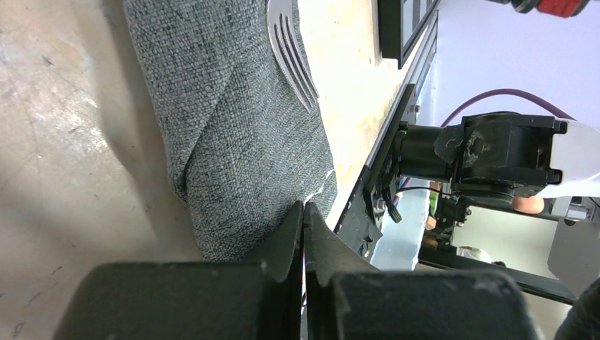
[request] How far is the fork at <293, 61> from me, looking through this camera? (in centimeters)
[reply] 13.6
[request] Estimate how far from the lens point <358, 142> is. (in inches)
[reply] 10.9
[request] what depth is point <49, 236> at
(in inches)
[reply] 3.1
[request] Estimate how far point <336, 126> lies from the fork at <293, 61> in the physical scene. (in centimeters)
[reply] 9.7
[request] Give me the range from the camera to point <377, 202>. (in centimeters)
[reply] 32.6
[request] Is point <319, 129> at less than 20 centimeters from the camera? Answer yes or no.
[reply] yes
